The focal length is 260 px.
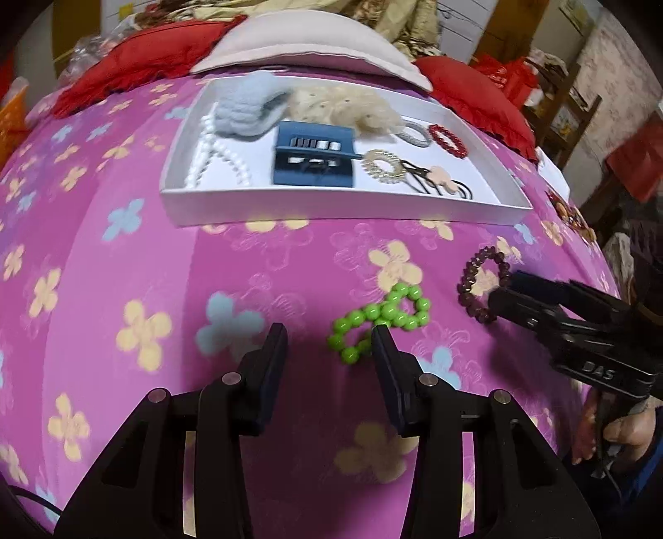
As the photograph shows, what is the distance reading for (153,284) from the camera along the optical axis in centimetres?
12.5

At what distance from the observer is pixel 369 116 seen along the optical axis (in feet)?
0.687

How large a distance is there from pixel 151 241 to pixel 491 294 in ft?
0.752

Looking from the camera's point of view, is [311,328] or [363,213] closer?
[311,328]

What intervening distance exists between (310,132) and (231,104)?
0.248 feet

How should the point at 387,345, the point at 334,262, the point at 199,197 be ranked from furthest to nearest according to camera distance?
the point at 334,262 → the point at 199,197 → the point at 387,345

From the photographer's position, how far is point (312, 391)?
11.8 cm

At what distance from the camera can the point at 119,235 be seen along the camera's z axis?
0.134 metres

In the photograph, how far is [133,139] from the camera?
185 mm

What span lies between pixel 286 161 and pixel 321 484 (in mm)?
206

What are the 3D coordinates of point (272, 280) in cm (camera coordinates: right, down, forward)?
(-3.2, 0.5, 14.4)

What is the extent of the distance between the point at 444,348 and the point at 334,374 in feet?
0.236

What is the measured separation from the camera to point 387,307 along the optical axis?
14.4 cm

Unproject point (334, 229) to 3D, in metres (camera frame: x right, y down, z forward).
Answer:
(0.005, -0.029, 0.172)

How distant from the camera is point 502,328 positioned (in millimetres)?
160

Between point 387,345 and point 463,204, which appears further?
point 463,204

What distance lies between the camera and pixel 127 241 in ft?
0.437
